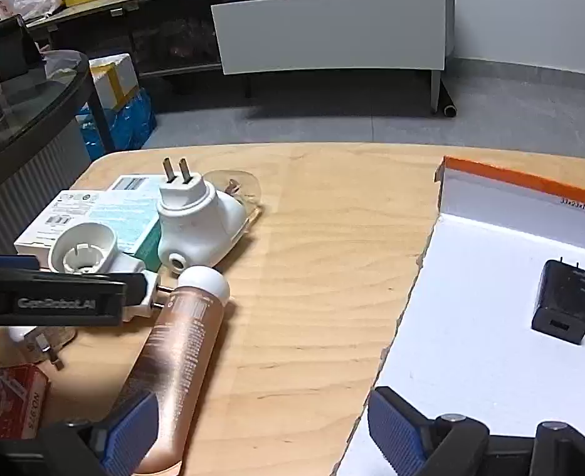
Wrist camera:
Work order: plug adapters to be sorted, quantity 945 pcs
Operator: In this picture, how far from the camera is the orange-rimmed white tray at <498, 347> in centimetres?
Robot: Maybe 24.7 cm.
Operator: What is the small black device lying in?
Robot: The white tray
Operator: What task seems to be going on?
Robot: A robot or hand-held gripper seems to be sorting small items from a table into a tray.
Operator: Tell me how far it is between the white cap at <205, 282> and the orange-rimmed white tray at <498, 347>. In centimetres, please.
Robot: ~17.5 cm
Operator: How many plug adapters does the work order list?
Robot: 945 pcs
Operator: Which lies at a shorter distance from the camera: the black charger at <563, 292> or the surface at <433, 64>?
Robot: Pretty sure it's the black charger at <563, 292>.
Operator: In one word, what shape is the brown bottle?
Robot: Cylindrical
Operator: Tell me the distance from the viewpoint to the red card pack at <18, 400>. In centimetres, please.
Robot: Close to 22.2 cm.
